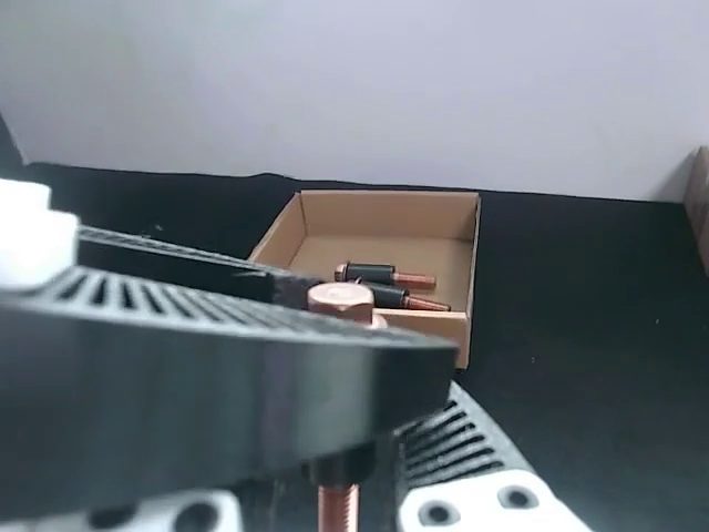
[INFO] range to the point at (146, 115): 0.56 m
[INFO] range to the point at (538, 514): 0.07 m
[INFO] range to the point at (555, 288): 0.37 m
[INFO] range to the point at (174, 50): 0.51 m
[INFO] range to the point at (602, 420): 0.27 m
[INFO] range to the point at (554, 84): 0.41 m
